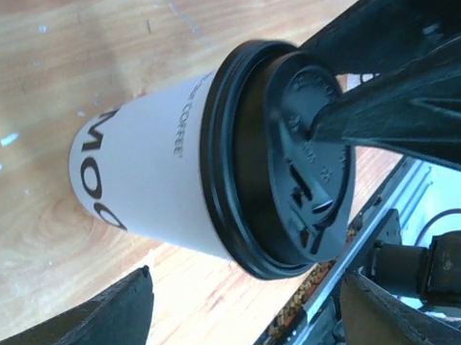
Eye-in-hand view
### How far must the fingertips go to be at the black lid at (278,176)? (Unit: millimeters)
39

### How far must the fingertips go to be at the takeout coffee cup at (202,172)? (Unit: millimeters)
43

